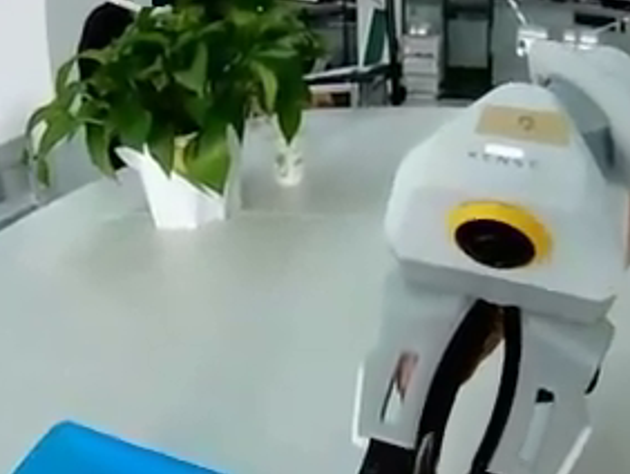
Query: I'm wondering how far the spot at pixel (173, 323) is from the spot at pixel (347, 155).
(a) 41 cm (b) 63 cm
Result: b
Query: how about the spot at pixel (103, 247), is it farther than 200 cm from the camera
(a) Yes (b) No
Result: b
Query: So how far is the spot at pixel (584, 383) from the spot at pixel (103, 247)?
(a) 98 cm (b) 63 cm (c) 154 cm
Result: b
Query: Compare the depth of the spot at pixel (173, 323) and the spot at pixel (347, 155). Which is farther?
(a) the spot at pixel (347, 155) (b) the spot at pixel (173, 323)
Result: a
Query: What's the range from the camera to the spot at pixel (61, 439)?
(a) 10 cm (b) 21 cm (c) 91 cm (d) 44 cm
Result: b
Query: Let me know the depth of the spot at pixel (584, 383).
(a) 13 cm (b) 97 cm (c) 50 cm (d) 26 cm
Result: a
